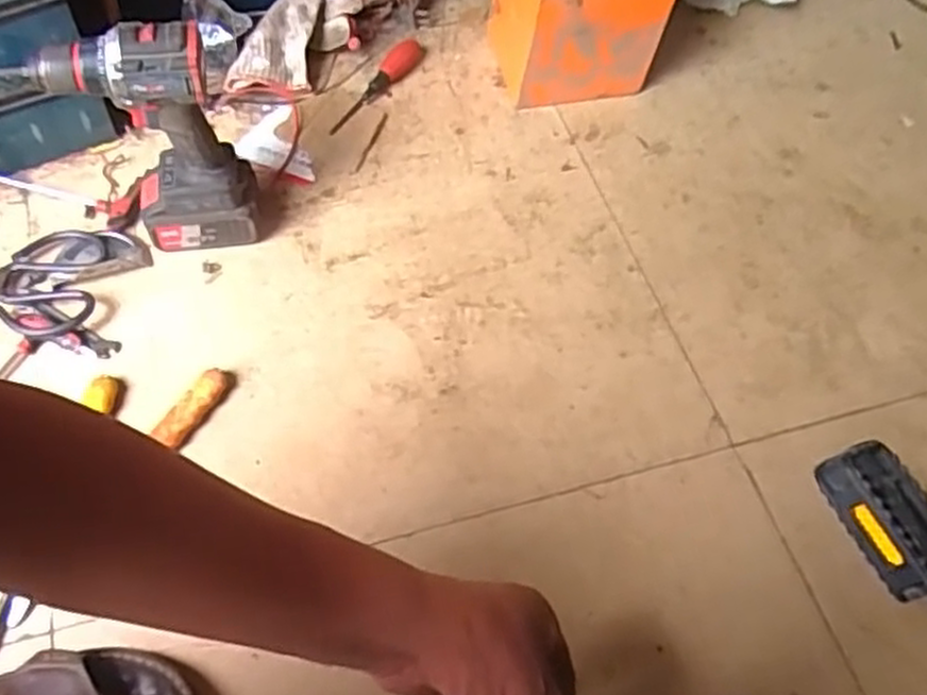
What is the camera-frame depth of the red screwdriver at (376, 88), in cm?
94.2
